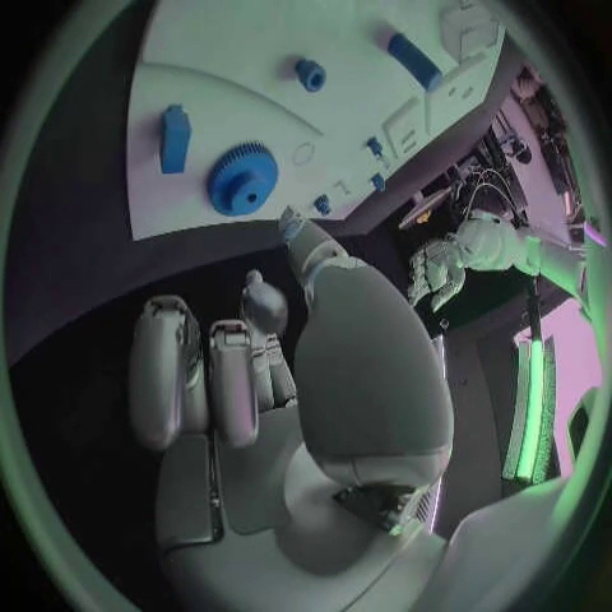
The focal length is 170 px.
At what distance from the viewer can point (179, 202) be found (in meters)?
0.108

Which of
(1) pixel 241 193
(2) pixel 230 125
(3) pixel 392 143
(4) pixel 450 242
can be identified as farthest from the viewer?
(4) pixel 450 242

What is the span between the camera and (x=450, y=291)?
273 mm

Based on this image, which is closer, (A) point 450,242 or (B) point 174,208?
(B) point 174,208

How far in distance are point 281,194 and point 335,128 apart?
0.086m

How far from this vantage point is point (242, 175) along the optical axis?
11.1 centimetres

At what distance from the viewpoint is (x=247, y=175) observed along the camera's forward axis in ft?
0.368

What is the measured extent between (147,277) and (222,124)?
6.57 inches

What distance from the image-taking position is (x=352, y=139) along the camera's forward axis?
0.498 feet

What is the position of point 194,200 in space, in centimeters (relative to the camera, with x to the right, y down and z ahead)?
(-9.0, -7.1, 11.8)

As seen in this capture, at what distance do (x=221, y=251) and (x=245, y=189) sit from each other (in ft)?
0.431

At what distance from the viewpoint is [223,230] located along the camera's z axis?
187 mm

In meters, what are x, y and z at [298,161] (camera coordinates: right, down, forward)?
(-0.002, -0.116, 0.149)

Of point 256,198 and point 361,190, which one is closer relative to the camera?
point 256,198

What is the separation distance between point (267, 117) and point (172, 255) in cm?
15.5

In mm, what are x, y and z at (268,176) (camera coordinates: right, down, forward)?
(-28, -87, 127)

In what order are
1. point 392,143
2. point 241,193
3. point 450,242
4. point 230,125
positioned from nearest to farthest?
point 230,125
point 241,193
point 392,143
point 450,242

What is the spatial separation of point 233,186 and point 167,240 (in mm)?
91

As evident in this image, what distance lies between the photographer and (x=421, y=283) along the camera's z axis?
307mm

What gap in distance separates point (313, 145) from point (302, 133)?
2.3 cm

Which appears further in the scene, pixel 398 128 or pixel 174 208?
pixel 398 128

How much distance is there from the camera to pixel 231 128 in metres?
0.084

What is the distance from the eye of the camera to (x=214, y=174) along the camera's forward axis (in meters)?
0.105
